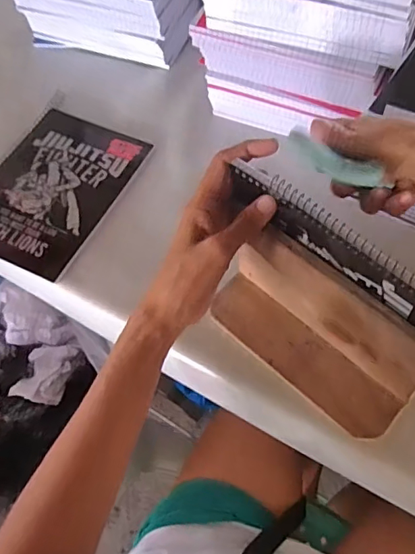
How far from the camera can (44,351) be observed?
1.976 feet

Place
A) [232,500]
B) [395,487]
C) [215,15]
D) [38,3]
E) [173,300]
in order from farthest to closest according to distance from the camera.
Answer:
[38,3], [232,500], [215,15], [395,487], [173,300]

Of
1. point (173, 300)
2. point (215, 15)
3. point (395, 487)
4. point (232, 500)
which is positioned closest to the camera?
point (173, 300)

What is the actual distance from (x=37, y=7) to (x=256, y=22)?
0.298 meters

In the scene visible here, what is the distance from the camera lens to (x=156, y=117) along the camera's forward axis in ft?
1.963

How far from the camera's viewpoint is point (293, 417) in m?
0.436

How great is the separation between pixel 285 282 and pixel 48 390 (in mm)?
312

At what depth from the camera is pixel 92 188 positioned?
561 millimetres

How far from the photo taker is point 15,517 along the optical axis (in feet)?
1.152

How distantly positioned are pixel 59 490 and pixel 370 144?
31.2 cm

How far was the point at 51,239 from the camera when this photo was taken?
533mm

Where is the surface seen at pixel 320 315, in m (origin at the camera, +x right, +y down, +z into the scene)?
(0.096, 0.032, 0.410)

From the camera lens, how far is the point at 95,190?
55.9 cm

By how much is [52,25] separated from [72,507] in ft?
1.847

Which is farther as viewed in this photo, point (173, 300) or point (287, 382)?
point (287, 382)

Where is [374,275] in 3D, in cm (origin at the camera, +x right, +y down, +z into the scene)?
(11.3, -0.1, 32.5)

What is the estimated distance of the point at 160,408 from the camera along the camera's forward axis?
4.005 ft

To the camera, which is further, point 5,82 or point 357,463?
point 5,82

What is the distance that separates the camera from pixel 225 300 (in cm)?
48.0

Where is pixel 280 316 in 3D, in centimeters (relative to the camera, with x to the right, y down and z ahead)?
(7.0, 3.8, 46.2)

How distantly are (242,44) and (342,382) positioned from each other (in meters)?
0.350

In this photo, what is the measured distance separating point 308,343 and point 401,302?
0.435ft

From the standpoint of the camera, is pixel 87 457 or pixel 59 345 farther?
pixel 59 345
